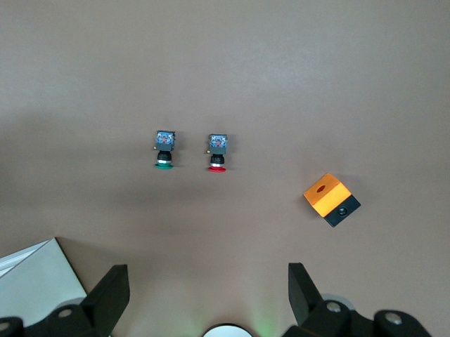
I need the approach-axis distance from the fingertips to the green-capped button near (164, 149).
0.403 m or so.
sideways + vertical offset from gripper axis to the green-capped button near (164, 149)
0.113 m left and 0.054 m up.
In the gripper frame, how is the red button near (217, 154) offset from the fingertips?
Move 0.004 m left, 0.045 m up and 0.408 m forward.
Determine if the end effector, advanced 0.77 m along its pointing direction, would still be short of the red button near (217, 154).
No.
